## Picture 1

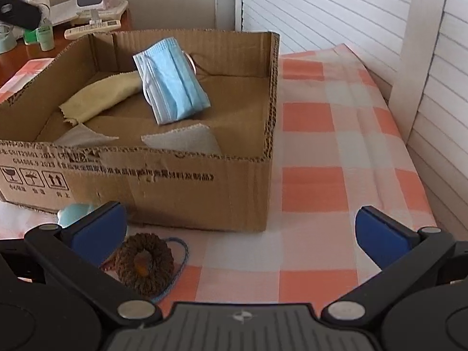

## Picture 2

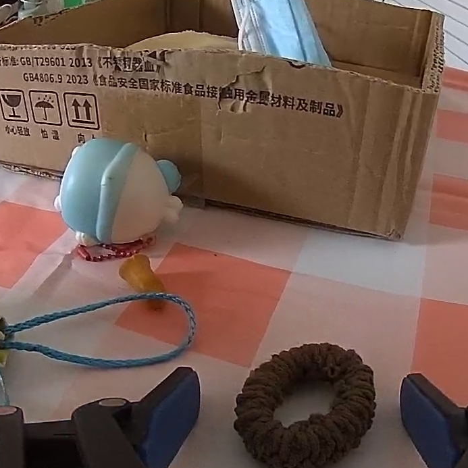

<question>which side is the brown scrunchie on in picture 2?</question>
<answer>right</answer>
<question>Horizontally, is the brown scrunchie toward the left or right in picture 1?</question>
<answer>left</answer>
